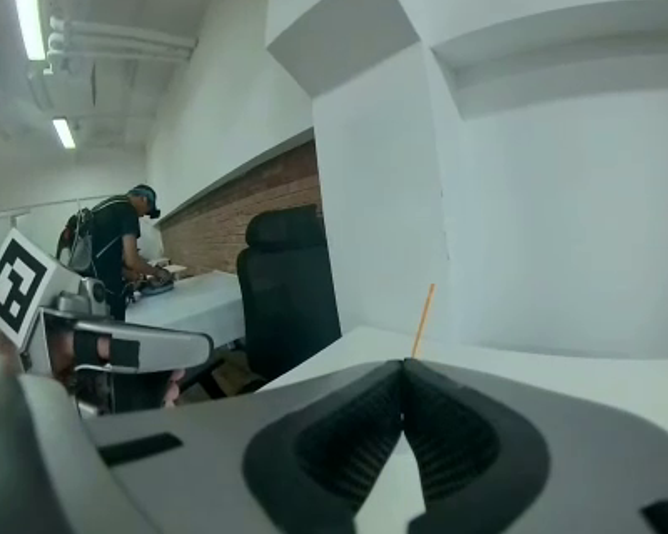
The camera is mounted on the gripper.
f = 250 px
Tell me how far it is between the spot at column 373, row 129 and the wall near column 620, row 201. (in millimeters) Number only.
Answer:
619
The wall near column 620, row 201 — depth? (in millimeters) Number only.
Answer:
309
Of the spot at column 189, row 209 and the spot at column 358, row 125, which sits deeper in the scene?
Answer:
spot at column 189, row 209
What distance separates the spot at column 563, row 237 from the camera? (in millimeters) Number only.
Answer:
429
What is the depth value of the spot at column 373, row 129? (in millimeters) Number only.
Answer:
563
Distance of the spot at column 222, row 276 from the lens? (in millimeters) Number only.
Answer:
1931
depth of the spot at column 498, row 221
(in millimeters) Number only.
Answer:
540
